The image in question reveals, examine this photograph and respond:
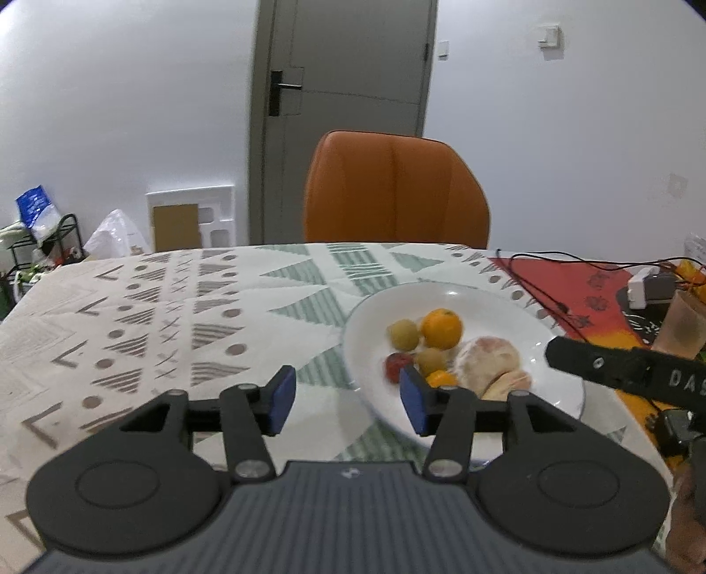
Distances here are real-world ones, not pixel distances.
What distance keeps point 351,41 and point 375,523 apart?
171.8 cm

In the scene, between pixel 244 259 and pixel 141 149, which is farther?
pixel 141 149

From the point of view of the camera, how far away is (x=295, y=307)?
0.325 m

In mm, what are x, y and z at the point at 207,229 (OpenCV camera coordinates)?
(-710, -325, 1507)

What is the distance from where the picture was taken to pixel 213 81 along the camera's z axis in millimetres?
1176

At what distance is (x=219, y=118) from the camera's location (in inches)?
50.42

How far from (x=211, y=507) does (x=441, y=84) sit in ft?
5.617

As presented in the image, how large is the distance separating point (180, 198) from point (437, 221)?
124.3 cm

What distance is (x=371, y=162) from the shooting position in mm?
684

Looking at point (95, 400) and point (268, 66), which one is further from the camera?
point (268, 66)

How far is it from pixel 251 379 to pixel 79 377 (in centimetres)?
15.9

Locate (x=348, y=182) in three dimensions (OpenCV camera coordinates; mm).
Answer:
(-3, -232, 652)

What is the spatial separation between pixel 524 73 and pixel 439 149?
0.557 metres

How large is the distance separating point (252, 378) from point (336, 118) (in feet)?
4.919

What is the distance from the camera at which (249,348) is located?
10.48 inches

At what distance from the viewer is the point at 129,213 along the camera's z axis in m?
1.365

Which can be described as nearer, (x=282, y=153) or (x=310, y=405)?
(x=310, y=405)

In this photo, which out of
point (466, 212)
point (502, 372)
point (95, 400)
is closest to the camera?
point (95, 400)

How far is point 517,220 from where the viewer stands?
1022mm

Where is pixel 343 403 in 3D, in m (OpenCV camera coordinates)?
(-0.005, 0.079, 0.229)

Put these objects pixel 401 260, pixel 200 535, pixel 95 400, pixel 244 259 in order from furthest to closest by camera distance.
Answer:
pixel 401 260, pixel 244 259, pixel 95 400, pixel 200 535

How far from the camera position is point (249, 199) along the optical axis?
1523 mm

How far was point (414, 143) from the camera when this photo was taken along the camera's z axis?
29.01 inches
